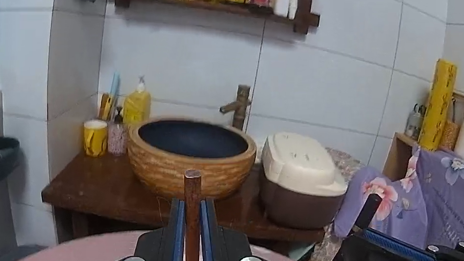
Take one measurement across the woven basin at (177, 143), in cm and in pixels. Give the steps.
Actual size: about 34.4 cm
Edge pixels: (128, 157), (254, 159)
Size in pixels = sqrt((254 - 128)^2 + (159 - 157)^2) = 126 px
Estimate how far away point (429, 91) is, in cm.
105.6
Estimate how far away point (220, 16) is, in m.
1.029
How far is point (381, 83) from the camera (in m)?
1.065
